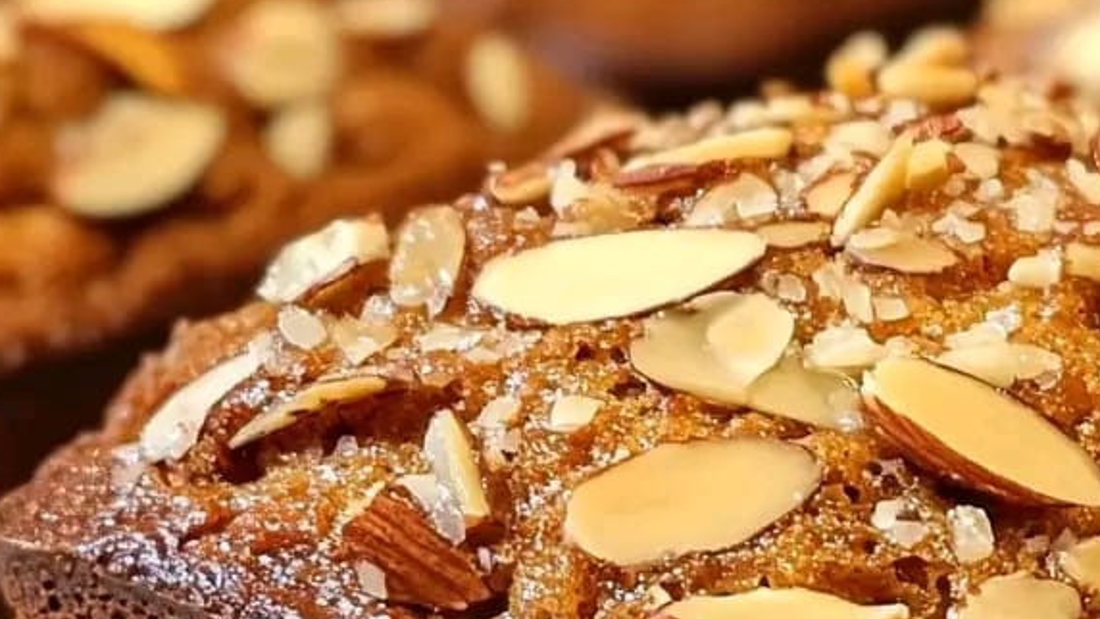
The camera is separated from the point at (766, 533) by 29 centimeters.
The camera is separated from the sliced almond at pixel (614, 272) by 30 centimeters.
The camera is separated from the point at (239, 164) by 37 centimeters.
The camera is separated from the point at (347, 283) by 31 centimeters.
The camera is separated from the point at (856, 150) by 31 centimeters.
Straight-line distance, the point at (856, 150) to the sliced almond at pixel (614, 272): 2 centimeters.
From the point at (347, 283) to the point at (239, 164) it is 6 centimeters.
